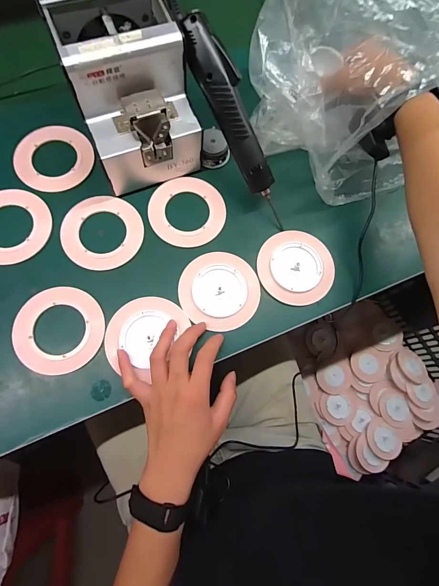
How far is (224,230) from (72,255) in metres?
0.20

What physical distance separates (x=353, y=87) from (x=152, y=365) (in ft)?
1.14

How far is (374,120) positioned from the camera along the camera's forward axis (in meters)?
0.31

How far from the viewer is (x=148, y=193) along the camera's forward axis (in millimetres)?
438

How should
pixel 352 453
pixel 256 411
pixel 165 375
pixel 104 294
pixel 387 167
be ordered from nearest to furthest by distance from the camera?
1. pixel 165 375
2. pixel 104 294
3. pixel 387 167
4. pixel 256 411
5. pixel 352 453

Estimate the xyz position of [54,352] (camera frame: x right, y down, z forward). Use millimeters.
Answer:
(-193, 70, 377)

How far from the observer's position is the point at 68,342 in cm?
38.2

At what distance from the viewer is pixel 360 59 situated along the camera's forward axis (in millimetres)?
305

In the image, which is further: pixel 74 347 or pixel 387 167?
pixel 387 167

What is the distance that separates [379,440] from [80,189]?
912 millimetres

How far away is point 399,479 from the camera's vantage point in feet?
2.58

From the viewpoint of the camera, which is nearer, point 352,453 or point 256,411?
point 256,411

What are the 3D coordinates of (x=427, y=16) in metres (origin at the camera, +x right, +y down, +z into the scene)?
(0.227, -0.300, 0.351)

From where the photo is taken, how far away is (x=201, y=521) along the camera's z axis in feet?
1.21

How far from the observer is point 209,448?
347mm

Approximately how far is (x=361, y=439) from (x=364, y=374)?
0.17 metres

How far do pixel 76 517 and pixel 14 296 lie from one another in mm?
813

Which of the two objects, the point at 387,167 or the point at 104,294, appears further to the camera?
the point at 387,167

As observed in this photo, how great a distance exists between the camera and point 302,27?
341 mm

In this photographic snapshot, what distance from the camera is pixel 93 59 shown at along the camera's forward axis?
0.31 meters

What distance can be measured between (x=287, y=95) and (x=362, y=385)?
0.79 metres

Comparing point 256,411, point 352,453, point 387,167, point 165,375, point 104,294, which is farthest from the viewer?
point 352,453

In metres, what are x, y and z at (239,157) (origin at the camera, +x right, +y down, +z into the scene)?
(0.025, -0.165, 0.393)
